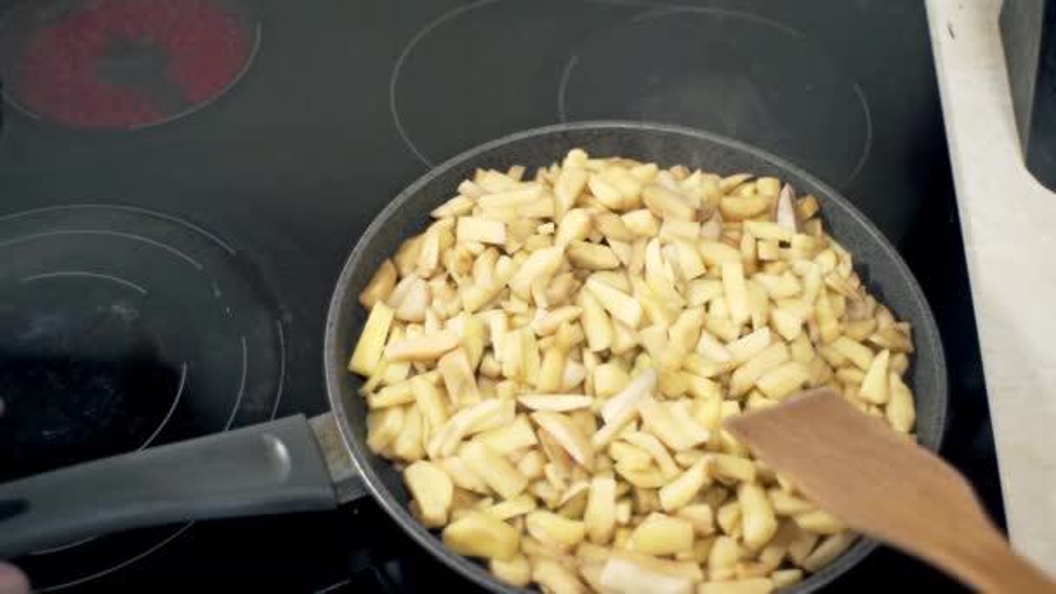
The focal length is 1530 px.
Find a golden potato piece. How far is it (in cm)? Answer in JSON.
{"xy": [481, 537], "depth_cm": 66.9}
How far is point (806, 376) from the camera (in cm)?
71.2
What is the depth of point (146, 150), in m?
0.839
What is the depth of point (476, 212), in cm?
77.4
